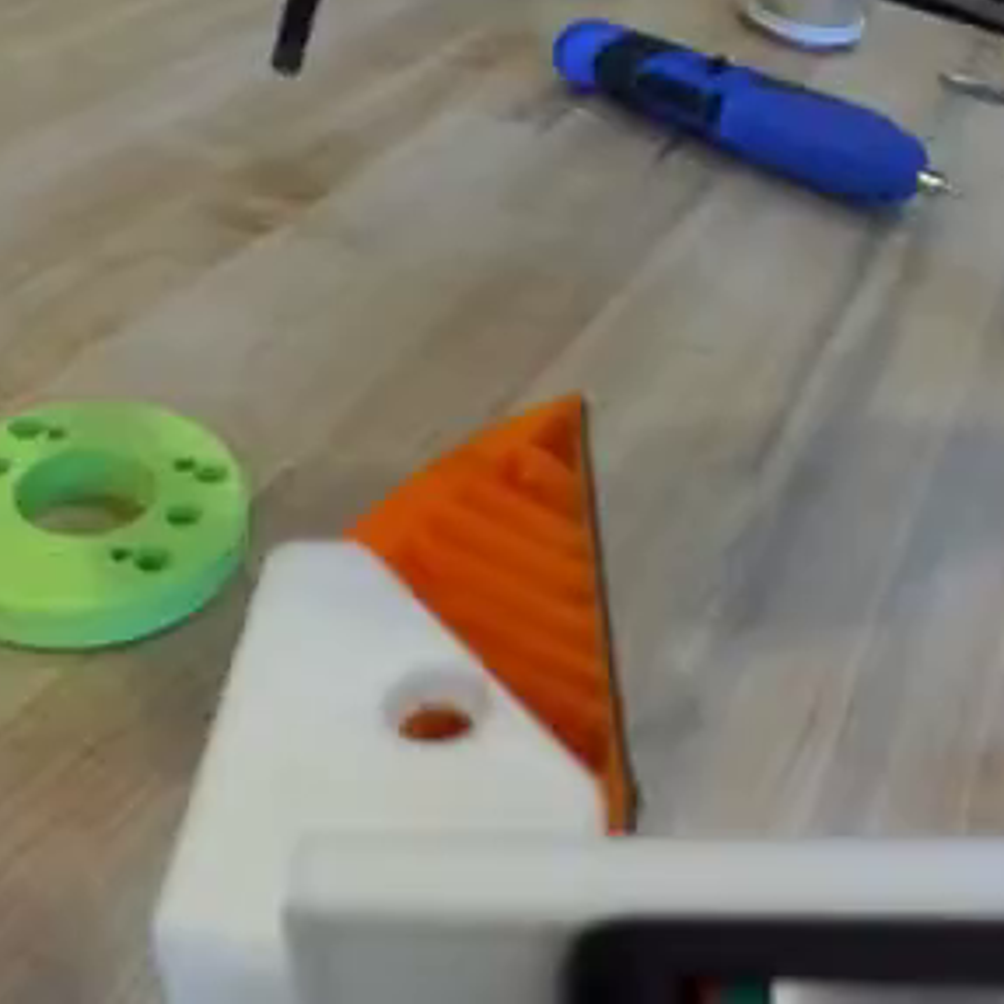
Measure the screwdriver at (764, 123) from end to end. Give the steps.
Real size ≈ 21.9 cm
Edge pixels: (552, 51), (946, 186)
Apparent size = sqrt((946 - 552)^2 + (186 - 51)^2) = 416 px
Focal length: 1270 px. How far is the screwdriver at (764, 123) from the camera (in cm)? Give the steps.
Depth = focal length * real size / apparent size = 1270 * 21.9 / 416 = 66.9 cm
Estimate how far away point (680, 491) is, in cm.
44.0
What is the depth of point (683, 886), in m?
0.126
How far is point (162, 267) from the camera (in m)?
0.495
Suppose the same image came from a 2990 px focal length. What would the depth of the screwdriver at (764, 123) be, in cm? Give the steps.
Depth = focal length * real size / apparent size = 2990 * 21.9 / 416 = 157.4 cm
